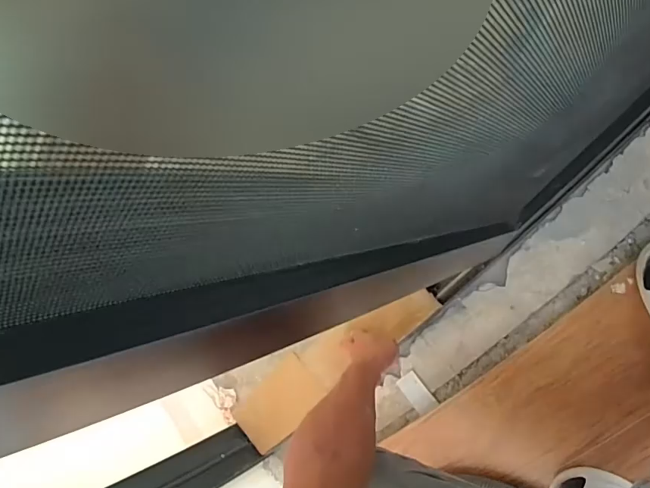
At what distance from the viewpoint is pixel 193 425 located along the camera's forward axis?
1.241 meters

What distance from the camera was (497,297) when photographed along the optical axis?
2.281 feet

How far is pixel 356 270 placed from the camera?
273 mm

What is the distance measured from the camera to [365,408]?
52.1 centimetres

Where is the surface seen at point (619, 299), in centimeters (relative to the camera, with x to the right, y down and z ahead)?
(39.7, 7.9, 54.1)

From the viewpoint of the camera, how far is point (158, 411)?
1.262 m

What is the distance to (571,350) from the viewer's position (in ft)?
1.934

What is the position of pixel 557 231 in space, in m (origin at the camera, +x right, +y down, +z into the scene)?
(0.343, -0.018, 0.631)

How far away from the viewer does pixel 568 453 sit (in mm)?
608

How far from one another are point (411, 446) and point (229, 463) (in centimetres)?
42.6

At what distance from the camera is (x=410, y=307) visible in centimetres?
69.9

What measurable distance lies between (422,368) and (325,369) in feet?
0.565

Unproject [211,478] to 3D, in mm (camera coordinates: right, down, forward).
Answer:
(-270, 493, 894)

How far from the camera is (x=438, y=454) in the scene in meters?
0.755
